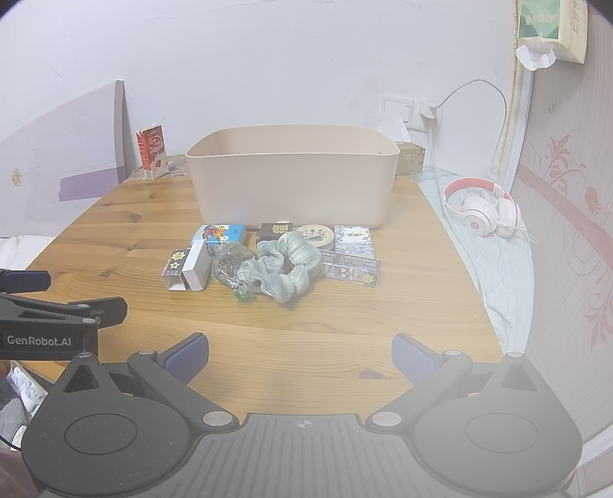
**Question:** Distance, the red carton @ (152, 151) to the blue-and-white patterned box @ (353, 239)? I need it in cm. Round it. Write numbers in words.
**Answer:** fifty-four centimetres

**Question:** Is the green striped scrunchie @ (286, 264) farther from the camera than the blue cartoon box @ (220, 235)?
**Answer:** no

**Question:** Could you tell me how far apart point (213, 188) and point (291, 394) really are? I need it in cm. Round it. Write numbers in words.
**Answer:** twenty-seven centimetres

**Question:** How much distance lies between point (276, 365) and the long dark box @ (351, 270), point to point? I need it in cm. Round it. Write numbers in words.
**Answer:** thirteen centimetres

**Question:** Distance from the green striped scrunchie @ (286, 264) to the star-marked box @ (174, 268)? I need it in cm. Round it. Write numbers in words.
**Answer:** thirteen centimetres

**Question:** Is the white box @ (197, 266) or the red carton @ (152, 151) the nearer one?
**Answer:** the white box

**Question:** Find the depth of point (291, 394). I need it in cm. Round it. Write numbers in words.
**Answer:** twenty-one centimetres

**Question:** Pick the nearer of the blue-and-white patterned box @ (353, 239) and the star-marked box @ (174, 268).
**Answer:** the star-marked box

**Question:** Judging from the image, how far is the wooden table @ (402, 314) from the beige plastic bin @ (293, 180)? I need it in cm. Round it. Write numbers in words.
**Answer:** twenty centimetres

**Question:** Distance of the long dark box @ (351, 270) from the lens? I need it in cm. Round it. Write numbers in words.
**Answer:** thirty-one centimetres

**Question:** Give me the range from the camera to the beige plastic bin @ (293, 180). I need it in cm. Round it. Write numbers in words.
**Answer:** thirty-four centimetres

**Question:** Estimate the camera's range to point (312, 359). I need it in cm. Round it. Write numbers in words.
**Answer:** twenty-four centimetres

